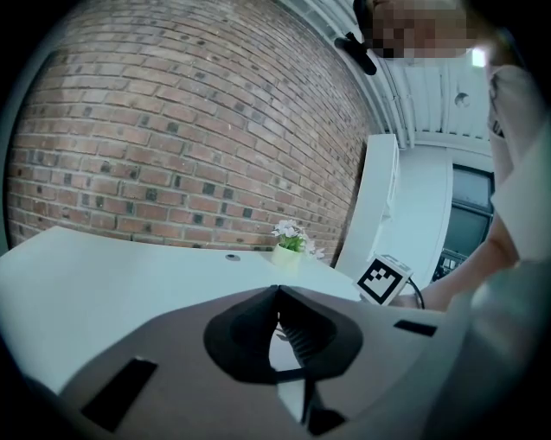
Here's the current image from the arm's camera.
am i right that point 292,188 is further from camera than point 224,223
Write 1 for yes and 0 for no.

1

Does point 359,279 lie farther from the camera than point 221,254? Write 1 for yes and 0 for no.

0

How far is point 359,279 located from point 292,188 (millimeters)? No need to be exact. Leave out the unit.

563

I want to know how far point 168,253 is from the camera. In millimeters, please. No need to be exact. Leave out the unit.

341

I need to know which is nearer the camera, point 368,189 or point 295,213.

point 295,213

Report the point-to-point distance between point 221,254 and point 224,223. In millimeters, please. No need to be exact. Leave out the unit.

126

Based on this photo, what's the distance between point 168,253 and point 368,189 (millimeters)? No need to be exact. Leave out the unit.

1364

